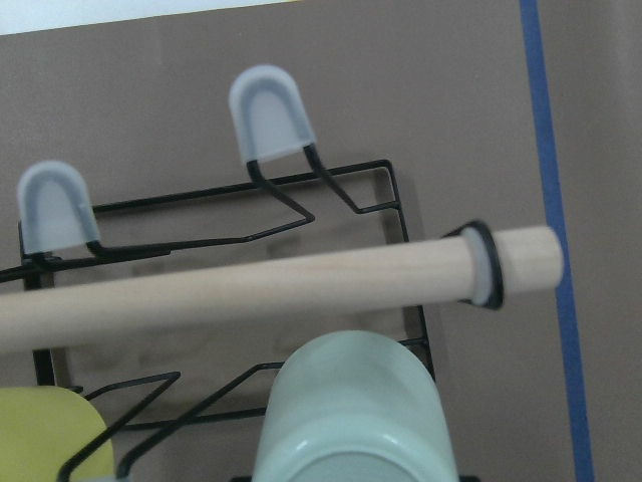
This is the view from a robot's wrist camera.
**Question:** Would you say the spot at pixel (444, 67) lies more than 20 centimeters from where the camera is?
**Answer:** Yes.

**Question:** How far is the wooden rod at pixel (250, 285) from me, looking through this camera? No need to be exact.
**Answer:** Depth: 10 centimeters.

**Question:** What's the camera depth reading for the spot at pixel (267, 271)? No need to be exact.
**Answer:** I'd estimate 10 centimeters.

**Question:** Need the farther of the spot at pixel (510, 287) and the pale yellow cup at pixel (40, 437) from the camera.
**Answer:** The pale yellow cup at pixel (40, 437) sits farther back.

